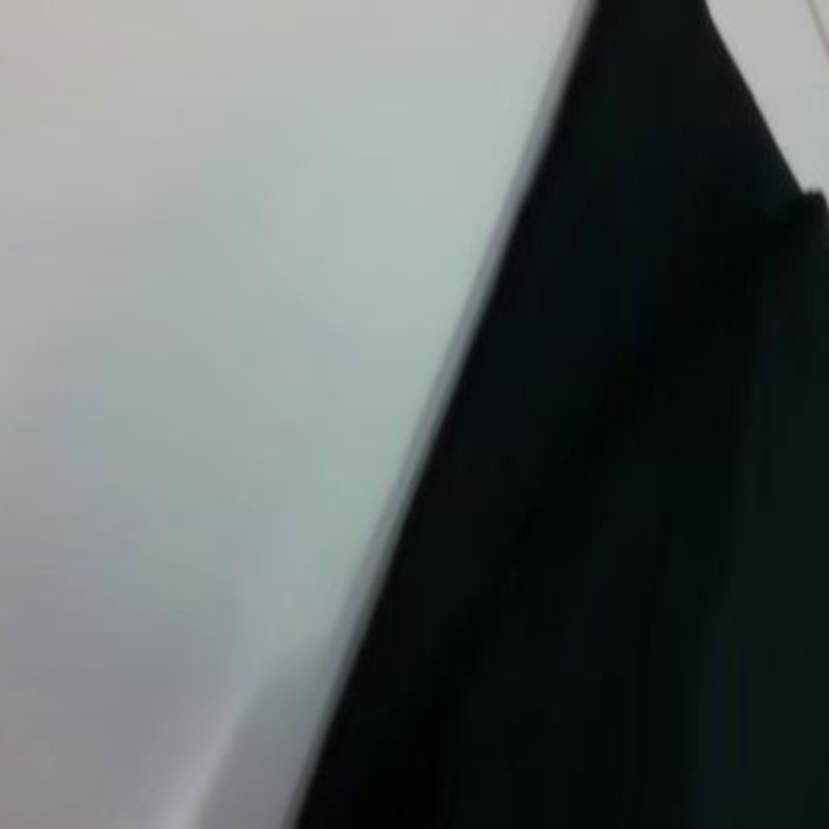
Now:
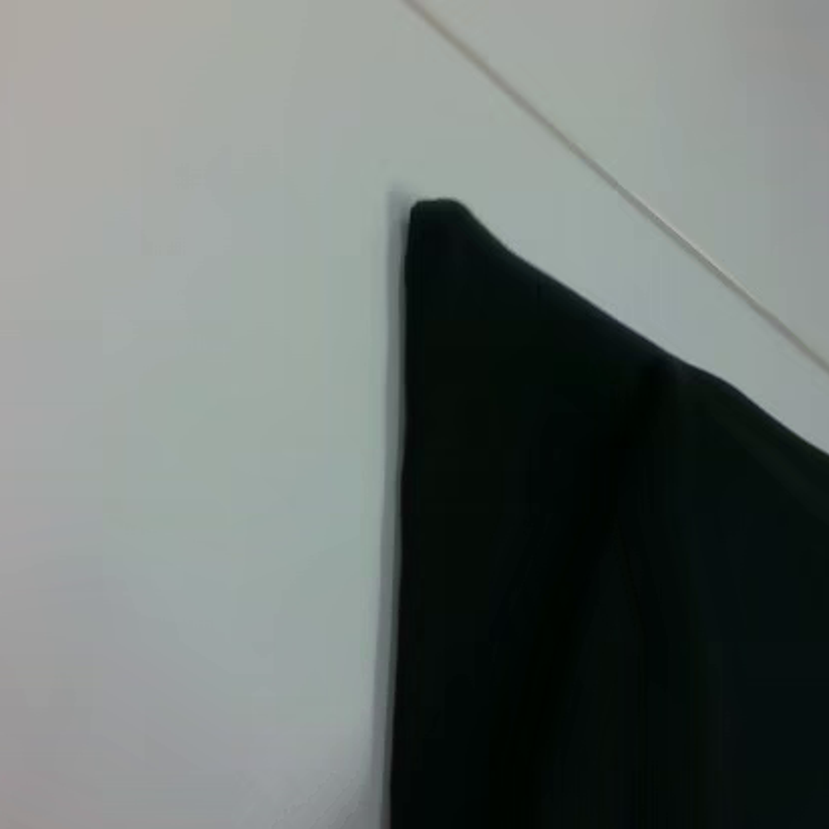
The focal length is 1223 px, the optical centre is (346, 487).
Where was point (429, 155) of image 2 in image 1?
out of view
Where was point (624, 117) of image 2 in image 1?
out of view
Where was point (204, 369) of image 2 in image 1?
out of view
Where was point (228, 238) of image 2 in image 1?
out of view
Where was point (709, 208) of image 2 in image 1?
out of view
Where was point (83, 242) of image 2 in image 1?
out of view
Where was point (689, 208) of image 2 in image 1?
out of view
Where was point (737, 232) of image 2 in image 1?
out of view
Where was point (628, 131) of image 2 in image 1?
out of view
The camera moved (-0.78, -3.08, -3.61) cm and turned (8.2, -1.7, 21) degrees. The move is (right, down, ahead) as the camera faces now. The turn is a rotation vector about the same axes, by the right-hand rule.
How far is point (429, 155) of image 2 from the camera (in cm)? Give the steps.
Same point in image 1: out of view, so can't triangulate
Depth ~ 30.2 cm
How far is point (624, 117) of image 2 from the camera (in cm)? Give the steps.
Same point in image 1: out of view, so can't triangulate
Depth ~ 37.8 cm
